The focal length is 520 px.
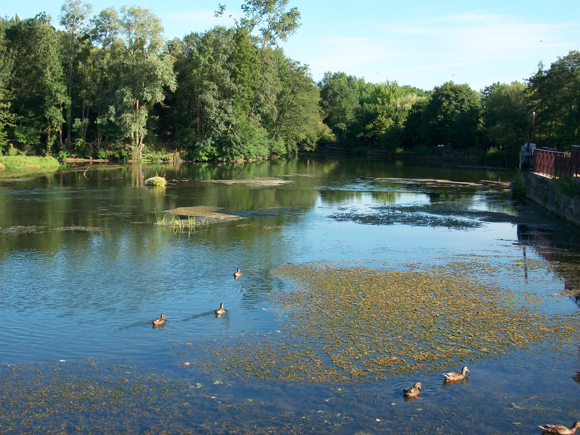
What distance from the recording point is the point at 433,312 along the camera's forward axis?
11461 millimetres

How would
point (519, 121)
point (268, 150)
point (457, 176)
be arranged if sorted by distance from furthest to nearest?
point (268, 150) → point (519, 121) → point (457, 176)

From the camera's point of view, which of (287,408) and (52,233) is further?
(52,233)

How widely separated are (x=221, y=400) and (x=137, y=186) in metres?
29.7

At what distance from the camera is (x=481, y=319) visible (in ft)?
36.3

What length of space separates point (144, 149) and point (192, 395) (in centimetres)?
5545

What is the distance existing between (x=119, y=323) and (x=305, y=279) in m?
5.16

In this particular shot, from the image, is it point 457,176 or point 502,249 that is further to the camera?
point 457,176

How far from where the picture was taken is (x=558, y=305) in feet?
39.6

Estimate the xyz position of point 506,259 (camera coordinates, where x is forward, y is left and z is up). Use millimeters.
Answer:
(16578, -6866, -1326)

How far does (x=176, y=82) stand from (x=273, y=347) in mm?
53676

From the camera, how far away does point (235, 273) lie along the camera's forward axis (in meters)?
14.2

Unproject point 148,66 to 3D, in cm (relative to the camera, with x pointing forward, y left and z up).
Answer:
(5194, 1400, 1496)

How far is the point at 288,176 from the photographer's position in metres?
46.8

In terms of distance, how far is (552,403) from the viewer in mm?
7824

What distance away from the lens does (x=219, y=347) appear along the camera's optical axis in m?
9.73

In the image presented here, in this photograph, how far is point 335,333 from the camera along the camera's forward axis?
10.4m

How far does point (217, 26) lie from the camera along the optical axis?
61.3m

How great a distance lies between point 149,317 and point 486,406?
6921 millimetres

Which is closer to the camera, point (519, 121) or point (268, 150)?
point (519, 121)

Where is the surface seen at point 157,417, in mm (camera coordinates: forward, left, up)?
(7422, 1885, -2842)

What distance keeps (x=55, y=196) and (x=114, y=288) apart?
19324 mm

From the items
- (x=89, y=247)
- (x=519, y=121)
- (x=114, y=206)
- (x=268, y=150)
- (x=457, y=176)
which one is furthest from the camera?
(x=268, y=150)
